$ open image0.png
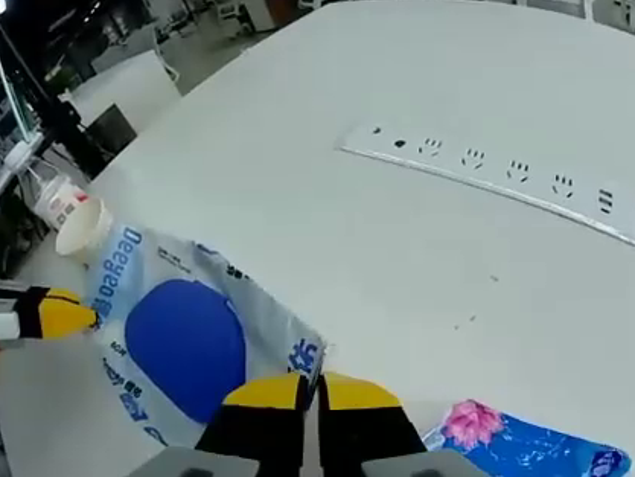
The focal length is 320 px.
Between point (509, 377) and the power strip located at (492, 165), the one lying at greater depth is the power strip located at (492, 165).
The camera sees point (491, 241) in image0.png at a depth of 20 centimeters.
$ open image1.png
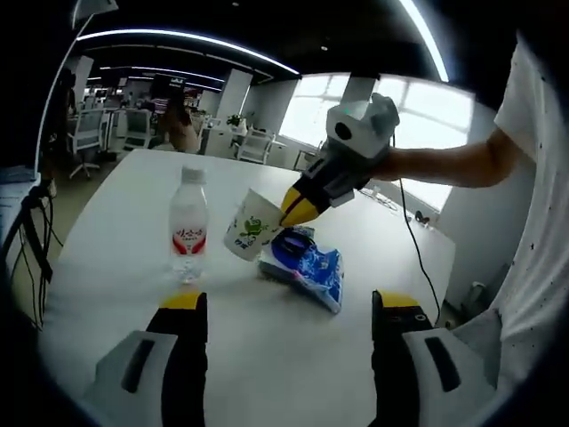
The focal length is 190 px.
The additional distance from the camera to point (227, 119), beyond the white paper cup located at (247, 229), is 310 centimeters.
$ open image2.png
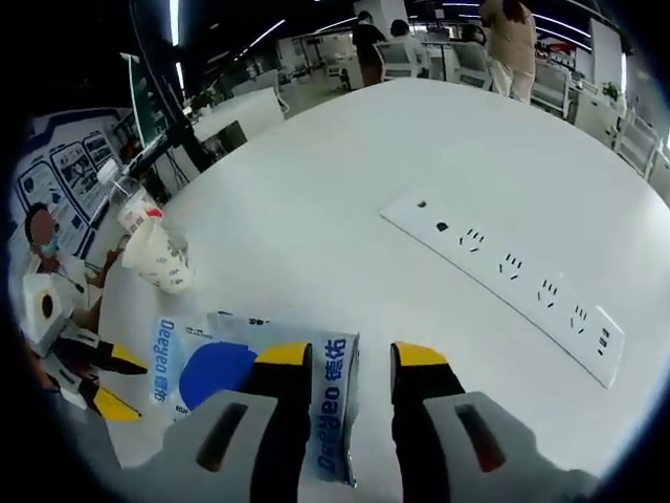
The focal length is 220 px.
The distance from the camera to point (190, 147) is 48 centimeters.
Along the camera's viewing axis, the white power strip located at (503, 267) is 14 centimeters out.
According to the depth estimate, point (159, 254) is 17 centimeters from the camera.
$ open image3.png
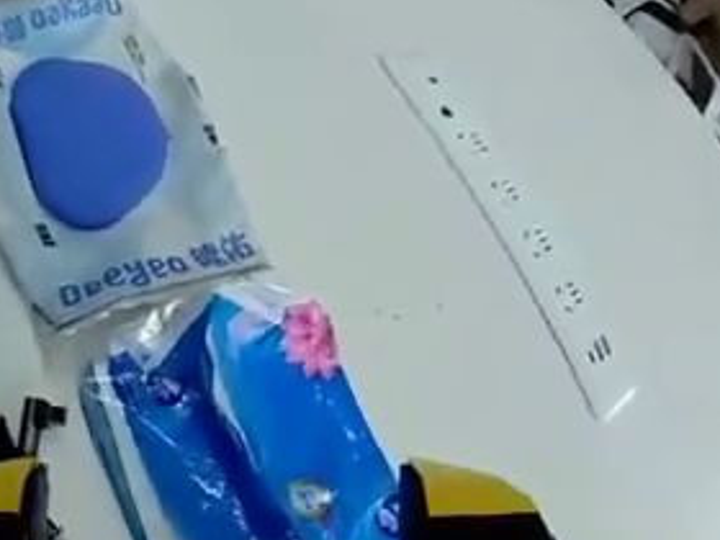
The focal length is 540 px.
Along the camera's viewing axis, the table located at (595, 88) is 54 centimeters out.
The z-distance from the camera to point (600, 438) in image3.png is 30 centimeters.
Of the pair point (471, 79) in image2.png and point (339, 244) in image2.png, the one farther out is point (471, 79) in image2.png.
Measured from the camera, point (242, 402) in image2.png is 5 centimeters away.
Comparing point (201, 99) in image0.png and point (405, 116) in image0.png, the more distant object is point (201, 99) in image0.png.
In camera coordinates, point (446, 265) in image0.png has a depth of 20 centimeters.
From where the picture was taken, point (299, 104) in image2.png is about 306 centimeters away.
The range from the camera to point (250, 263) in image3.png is 24 centimeters.
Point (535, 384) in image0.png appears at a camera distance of 14 centimeters.
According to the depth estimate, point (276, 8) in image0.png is 276 centimeters from the camera.
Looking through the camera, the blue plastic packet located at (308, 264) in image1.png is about 35 centimeters away.
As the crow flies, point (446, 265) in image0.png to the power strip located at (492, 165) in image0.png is 11 centimeters.
